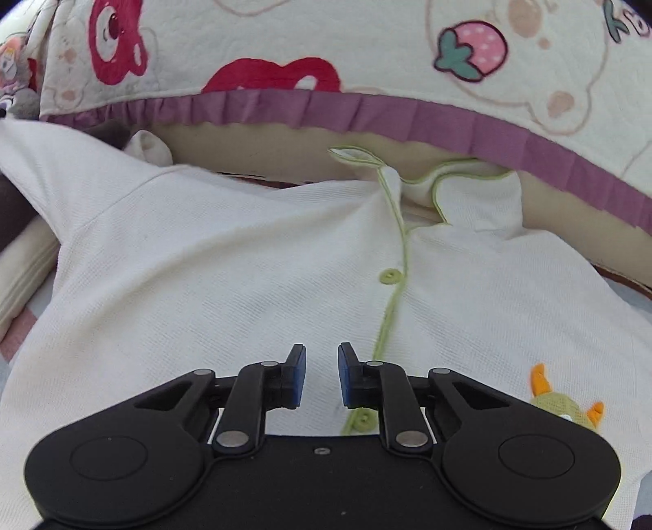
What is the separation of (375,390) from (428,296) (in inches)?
5.74

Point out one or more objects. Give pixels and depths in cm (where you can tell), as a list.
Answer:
- cream waffle-knit shirt (245, 277)
- purple frill (367, 110): 27.9 cm

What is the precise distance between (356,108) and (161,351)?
29.0 centimetres

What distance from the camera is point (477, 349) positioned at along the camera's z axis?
189mm

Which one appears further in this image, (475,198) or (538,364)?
(475,198)

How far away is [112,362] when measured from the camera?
0.175m

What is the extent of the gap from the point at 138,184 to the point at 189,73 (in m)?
0.191

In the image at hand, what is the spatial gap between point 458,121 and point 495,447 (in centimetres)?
29.4

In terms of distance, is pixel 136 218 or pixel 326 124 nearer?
pixel 136 218

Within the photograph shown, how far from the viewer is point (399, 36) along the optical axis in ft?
0.691

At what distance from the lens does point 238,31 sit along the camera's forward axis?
0.250m

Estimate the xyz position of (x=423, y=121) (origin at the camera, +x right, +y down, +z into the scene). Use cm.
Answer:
(10.2, -16.3, 26.3)

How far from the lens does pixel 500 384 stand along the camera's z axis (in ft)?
0.561

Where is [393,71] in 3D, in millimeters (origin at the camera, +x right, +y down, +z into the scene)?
(70, -207, 239)

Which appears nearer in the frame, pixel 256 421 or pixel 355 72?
pixel 256 421

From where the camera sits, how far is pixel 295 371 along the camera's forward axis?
10.1 cm

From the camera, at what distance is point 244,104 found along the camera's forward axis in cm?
31.8

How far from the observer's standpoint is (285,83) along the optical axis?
28.4 cm
